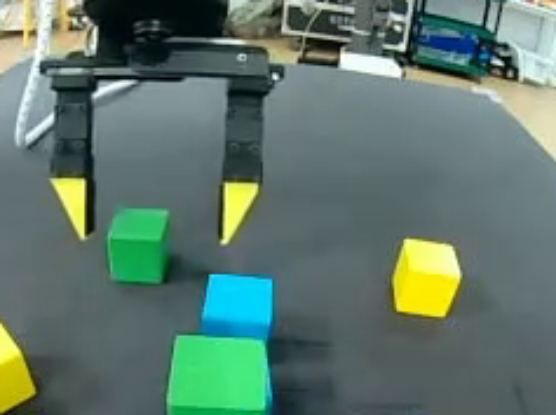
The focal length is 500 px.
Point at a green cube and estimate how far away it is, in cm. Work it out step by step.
Position in the image: (217, 378)
Opposite edges: (167, 396), (266, 396)
Apparent size = 266 - 167 = 99 px
Real size ≈ 3.0 cm
Depth = focal length × real size / apparent size = 500 × 3.0 / 99 = 15.2 cm
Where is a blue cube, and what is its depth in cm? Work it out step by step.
Position in the image: (238, 303)
Opposite edges: (205, 304), (273, 309)
Apparent size = √((273 - 205)² + (309 - 304)²) = 68 px
Real size ≈ 3.0 cm
Depth = focal length × real size / apparent size = 500 × 3.0 / 68 = 22.1 cm
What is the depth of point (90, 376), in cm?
21.9
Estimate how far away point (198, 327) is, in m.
0.25
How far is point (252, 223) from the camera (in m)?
0.33
